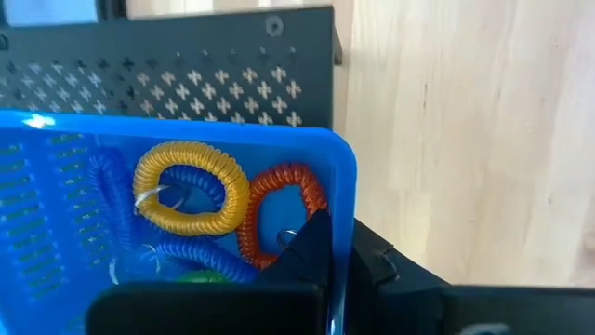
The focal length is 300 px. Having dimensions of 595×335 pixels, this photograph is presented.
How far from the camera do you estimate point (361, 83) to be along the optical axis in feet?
0.976

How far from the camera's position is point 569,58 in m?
0.262

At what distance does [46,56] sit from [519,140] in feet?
1.244

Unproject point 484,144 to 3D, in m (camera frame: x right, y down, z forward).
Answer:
(0.179, -0.025, 0.290)

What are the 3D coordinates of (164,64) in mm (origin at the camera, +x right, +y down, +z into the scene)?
(-76, -59, 167)

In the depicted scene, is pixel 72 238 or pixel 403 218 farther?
pixel 403 218

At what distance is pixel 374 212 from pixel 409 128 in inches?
3.74

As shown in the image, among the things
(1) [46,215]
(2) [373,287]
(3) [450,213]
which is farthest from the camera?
(3) [450,213]

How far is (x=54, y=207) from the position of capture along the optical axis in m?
0.156

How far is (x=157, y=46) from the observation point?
0.166m

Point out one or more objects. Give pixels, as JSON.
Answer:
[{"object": "blue basket", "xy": [186, 130]}]

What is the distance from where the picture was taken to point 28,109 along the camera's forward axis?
0.635 ft

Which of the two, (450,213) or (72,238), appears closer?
(72,238)

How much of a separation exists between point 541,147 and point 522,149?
0.65 inches

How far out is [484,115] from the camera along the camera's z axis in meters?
0.284

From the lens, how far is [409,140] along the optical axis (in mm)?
301

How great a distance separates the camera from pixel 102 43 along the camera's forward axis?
171 mm

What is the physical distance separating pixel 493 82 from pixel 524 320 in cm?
30.2
